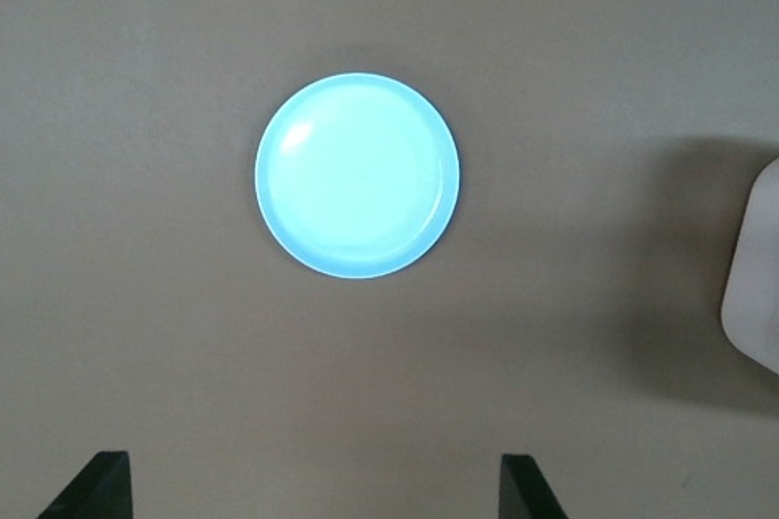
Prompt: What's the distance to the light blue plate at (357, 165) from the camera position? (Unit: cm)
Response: 58 cm.

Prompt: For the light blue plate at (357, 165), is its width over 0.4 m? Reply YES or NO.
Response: NO

